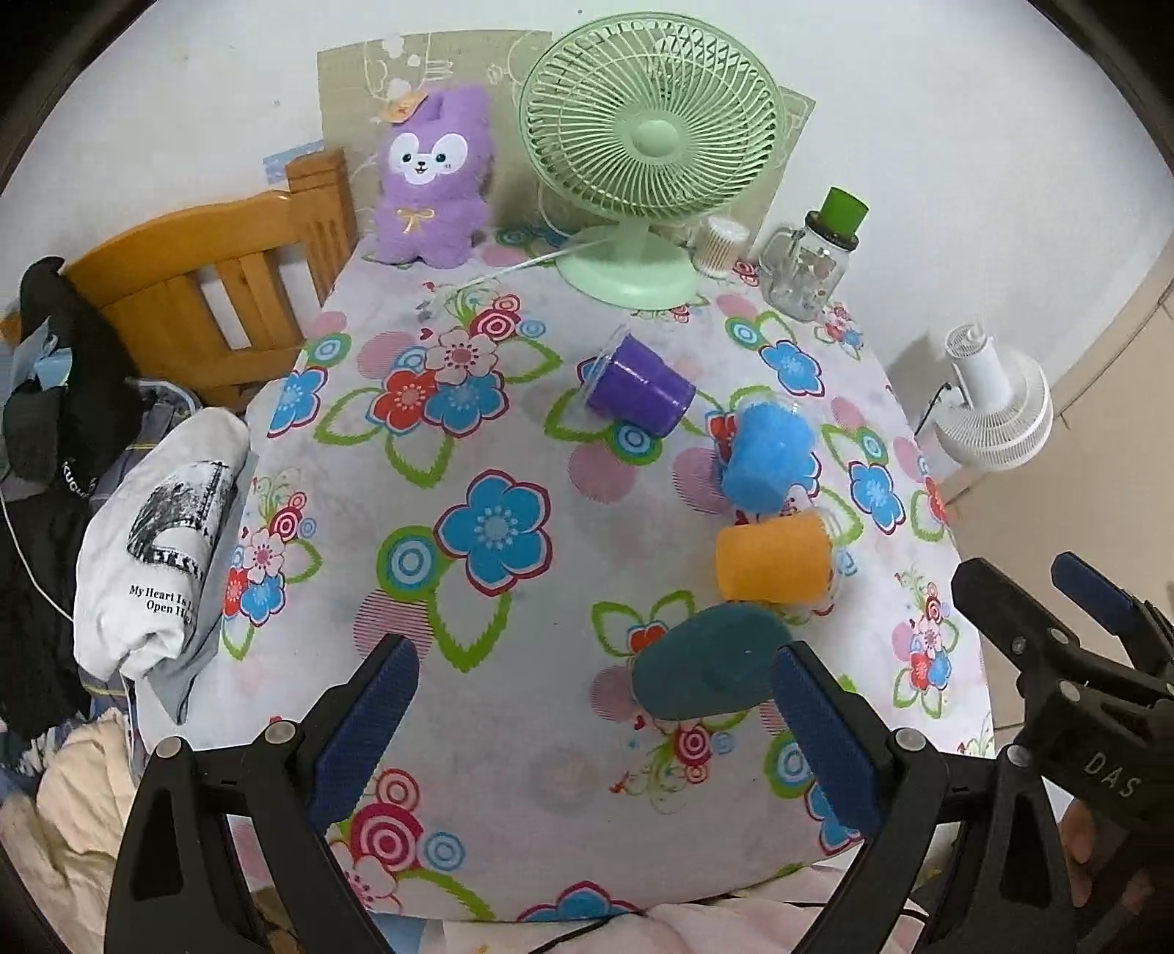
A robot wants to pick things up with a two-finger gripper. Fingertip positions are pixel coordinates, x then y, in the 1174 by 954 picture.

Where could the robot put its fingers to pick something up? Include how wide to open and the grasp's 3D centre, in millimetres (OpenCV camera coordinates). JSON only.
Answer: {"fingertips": [[722, 437], [806, 481]], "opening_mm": 82, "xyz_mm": [144, -43, 350]}

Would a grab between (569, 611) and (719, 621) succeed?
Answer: No

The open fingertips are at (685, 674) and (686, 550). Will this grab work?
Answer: No

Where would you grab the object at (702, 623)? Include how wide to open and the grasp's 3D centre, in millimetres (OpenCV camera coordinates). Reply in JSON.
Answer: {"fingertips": [[708, 592], [725, 732]], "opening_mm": 77, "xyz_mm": [66, 79, 223]}

